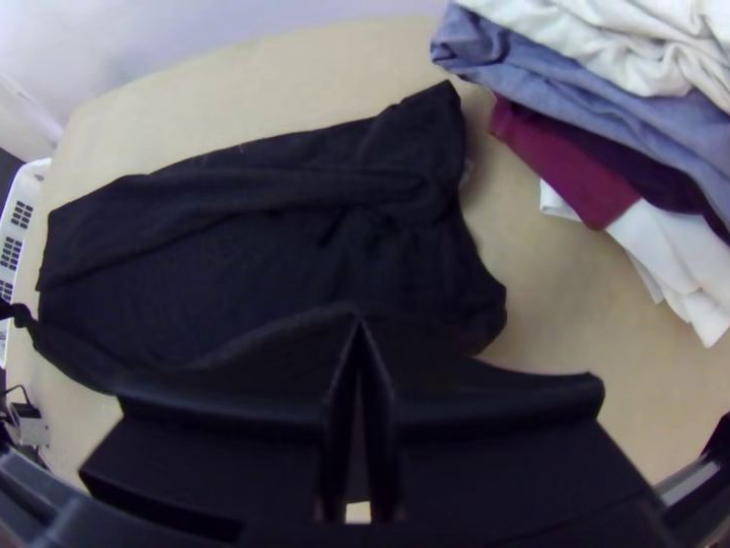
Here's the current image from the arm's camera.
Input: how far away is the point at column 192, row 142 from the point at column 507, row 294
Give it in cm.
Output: about 38.4 cm
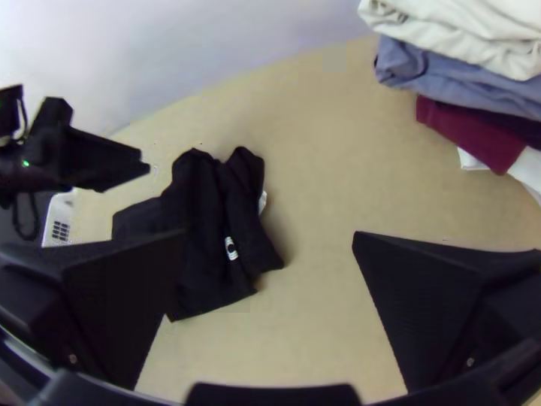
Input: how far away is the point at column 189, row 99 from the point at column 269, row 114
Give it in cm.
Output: about 21.7 cm
